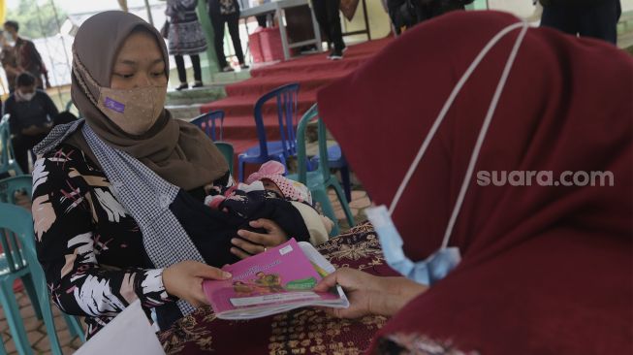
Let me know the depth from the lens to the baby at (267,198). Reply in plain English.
I'd say 2.45 m.

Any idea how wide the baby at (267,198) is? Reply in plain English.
Maybe 0.16 m.

